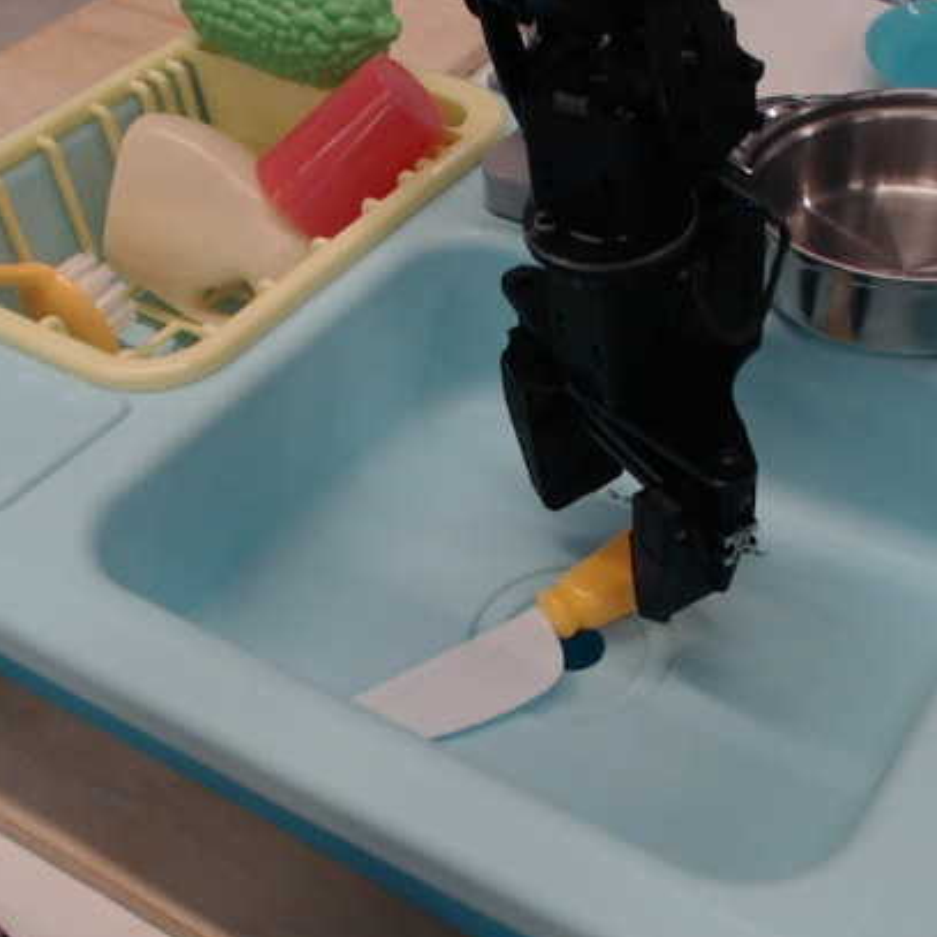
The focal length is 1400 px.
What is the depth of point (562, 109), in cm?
29.1
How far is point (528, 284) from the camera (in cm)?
37.7
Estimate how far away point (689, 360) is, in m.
0.343
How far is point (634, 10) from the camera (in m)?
0.262
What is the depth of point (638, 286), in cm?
31.8
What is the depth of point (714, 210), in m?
0.319
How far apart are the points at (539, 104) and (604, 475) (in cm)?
14.2
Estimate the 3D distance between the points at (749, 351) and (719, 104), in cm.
7.1
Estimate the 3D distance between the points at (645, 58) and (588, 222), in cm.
3.6
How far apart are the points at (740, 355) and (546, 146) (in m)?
0.078
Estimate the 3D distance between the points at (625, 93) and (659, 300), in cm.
5.3
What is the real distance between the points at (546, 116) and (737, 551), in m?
0.112
